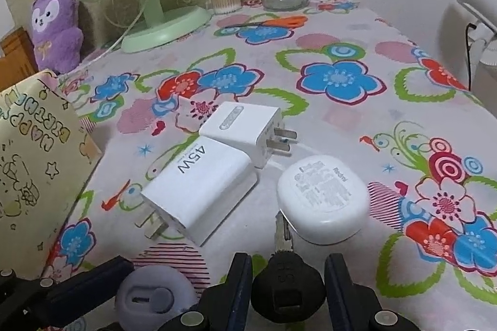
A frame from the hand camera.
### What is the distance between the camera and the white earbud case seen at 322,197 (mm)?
Approximately 150 mm.

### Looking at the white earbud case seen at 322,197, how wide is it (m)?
Approximately 0.044 m.

